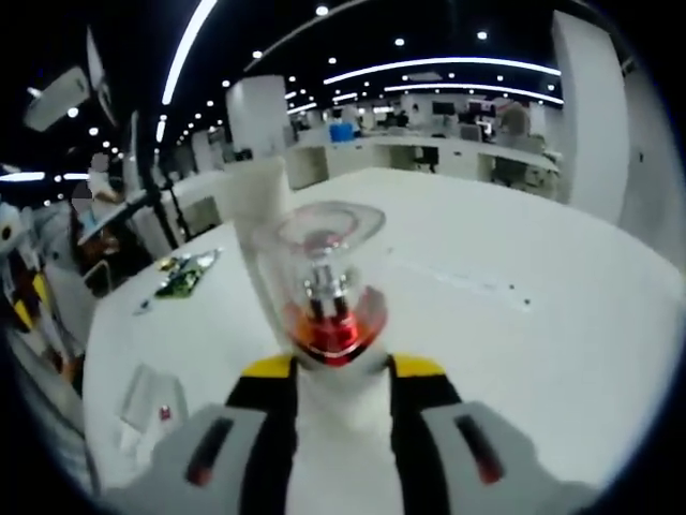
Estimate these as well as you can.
Depth check: is the desk near (515, 322) in front of the spot at (493, 229) from the camera's point of view?
Yes.
Which one's nearer, the spot at (414, 122) or the spot at (510, 199)?
The spot at (510, 199).
How far is the spot at (160, 269) from where the picture was taken? No need to be exact.
41 cm.
dist the spot at (510, 199) to the desk near (515, 322)? No need to be exact.
49 cm.
Estimate the camera's range to the spot at (354, 165). No need to be exact.
257 cm.
At what distance from the camera does the spot at (189, 260) appear? No need to be exact.
42 cm.
Compute the depth of the spot at (464, 82) in camera coordinates. No need to be exact.
323 cm.
Compute the norm of the vector from the spot at (354, 165) to the spot at (160, 269). No need to be exact.
250 cm.
